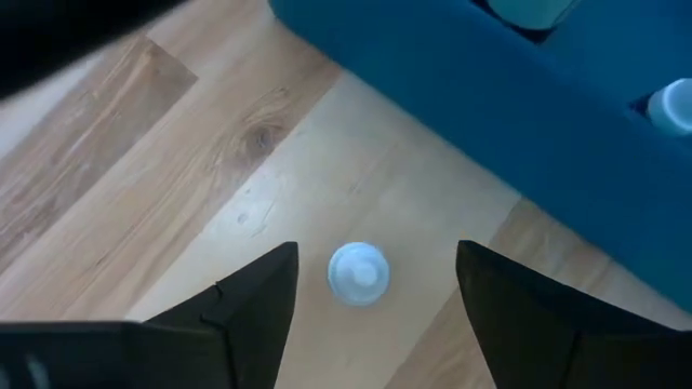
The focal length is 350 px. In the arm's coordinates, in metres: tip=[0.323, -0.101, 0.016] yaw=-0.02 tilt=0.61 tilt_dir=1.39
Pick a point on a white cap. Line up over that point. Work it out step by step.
White cap: pixel (668, 109)
Spot straight below the gripper: (371, 262)
Gap right in the picture ~ 0.092 m
Gap up in the picture ~ 0.047 m
Picture right, in the arm's axes = (cos(yaw), sin(yaw)) = (cos(-0.02), sin(-0.02)) = (1.000, -0.020)
Picture up, in the arm's axes = (-sin(yaw), cos(yaw)) = (0.020, 1.000)
Move = gap right * picture right + gap up * picture up = 0.092 * (1.000, -0.020) + 0.047 * (0.020, 1.000) = (0.093, 0.045) m
New position = tip + move = (0.323, -0.101) + (0.093, 0.045) = (0.416, -0.056) m
Length of the move = sqrt(0.093**2 + 0.045**2) = 0.103 m
Lined up before moving (within 0.02 m)? 0.103 >= 0.02, so no
